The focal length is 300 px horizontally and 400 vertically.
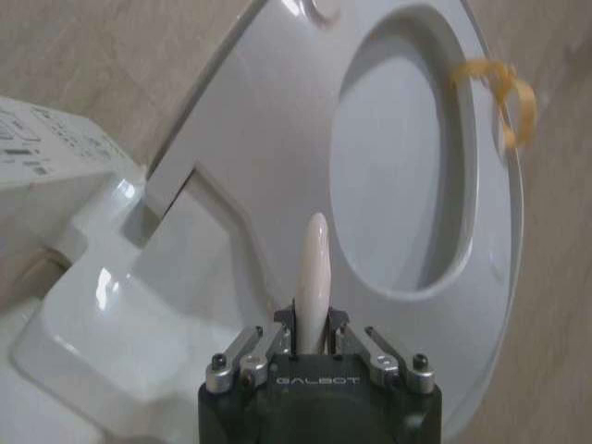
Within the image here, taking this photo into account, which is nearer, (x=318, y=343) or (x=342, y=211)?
(x=318, y=343)

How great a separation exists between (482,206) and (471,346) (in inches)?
5.04

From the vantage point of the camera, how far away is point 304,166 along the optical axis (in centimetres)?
27.2

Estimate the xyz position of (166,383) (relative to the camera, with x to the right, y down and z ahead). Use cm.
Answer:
(-9.9, 8.9, 22.7)

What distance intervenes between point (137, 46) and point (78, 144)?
355 mm

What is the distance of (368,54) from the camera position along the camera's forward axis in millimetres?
379

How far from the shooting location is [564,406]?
0.516 meters

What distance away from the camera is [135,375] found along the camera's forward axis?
0.690 feet

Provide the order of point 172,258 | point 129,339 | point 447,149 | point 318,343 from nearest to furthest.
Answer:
point 318,343 < point 129,339 < point 172,258 < point 447,149

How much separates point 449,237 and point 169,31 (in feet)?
1.783

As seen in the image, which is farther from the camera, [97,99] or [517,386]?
[517,386]

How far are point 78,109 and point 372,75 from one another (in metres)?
0.482

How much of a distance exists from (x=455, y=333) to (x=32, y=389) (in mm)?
371

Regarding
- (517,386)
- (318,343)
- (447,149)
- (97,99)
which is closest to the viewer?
(318,343)

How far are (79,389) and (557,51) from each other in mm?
1262

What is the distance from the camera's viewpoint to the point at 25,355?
7.02 inches

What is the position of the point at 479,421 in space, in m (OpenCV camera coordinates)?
(0.378, 0.303, 0.614)

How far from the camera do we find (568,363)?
21.38 inches

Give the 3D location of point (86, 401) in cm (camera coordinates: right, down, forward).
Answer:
(-13.3, 8.4, 19.0)

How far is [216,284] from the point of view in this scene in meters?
0.281

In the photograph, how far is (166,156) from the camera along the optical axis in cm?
25.4

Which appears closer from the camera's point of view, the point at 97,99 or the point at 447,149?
the point at 447,149

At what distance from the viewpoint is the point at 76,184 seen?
218mm
